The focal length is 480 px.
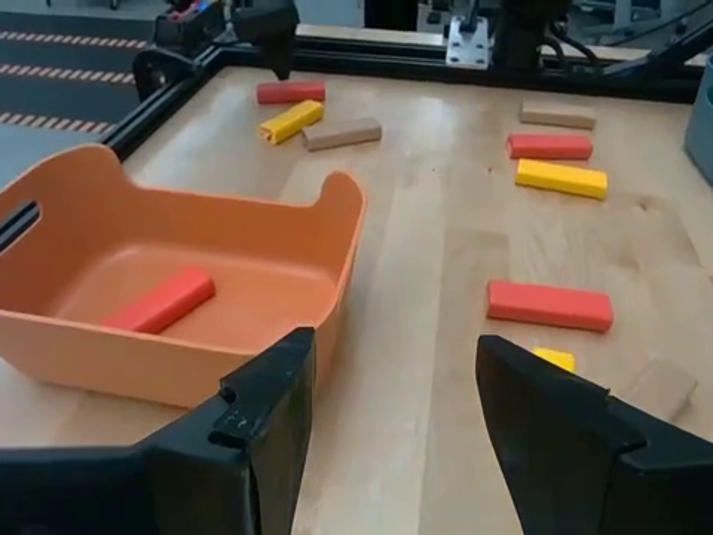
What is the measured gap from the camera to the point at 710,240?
14.34 inches

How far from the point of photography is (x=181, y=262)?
0.34 metres

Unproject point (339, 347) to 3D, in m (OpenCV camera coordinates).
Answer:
(-0.010, 0.048, 0.292)

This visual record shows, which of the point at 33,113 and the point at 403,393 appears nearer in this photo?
the point at 403,393

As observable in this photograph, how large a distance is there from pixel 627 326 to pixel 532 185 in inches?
6.20

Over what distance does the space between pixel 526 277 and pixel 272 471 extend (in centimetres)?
29.9

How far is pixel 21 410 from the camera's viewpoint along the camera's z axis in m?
0.26

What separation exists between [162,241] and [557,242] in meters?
0.29

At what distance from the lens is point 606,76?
54.5 cm

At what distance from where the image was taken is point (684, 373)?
0.26 metres

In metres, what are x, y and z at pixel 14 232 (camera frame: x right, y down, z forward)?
(-0.202, -0.021, 0.285)

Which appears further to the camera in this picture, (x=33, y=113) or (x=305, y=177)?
(x=33, y=113)

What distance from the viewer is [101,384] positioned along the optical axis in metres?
0.25

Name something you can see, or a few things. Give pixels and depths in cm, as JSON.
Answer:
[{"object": "orange bin", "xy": [63, 335], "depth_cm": 20.8}]

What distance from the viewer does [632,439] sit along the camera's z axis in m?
0.06

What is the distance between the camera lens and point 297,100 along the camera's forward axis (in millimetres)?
542

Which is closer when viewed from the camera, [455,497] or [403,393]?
[455,497]

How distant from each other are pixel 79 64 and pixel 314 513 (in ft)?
10.74
